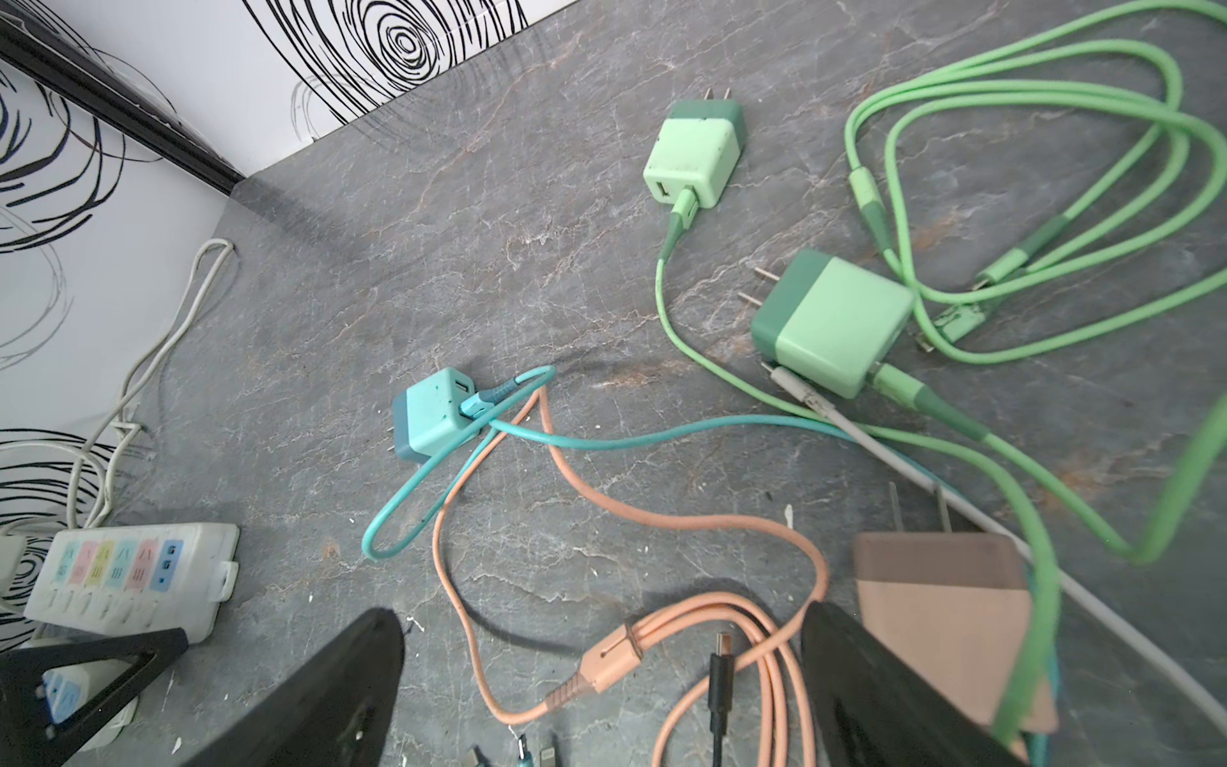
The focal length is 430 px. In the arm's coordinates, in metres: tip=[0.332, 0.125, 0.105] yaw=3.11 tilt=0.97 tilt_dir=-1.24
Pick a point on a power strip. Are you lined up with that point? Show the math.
Power strip: at (121, 581)
Where the gripper would land if lowered straight down: (707, 609)
Error right in the picture ≈ -0.445 m
Error up in the picture ≈ 0.006 m
Picture right, in the arm's axes = (cos(yaw), sin(yaw)) = (cos(3.11), sin(3.11)) = (-1.000, 0.032)
Picture up, in the arm's axes = (-sin(yaw), cos(yaw)) = (-0.032, -1.000)
Move = error right × picture right + error up × picture up = -0.445 × (-1.000, 0.032) + 0.006 × (-0.032, -1.000) = (0.445, -0.020) m
Target = tip + move = (0.332, 0.125) + (0.445, -0.020) = (0.777, 0.105) m
Length of the move = √(0.445² + (-0.020)²) = 0.445 m
Lined up (within 0.02 m)? 0.445 ≥ 0.02, so no
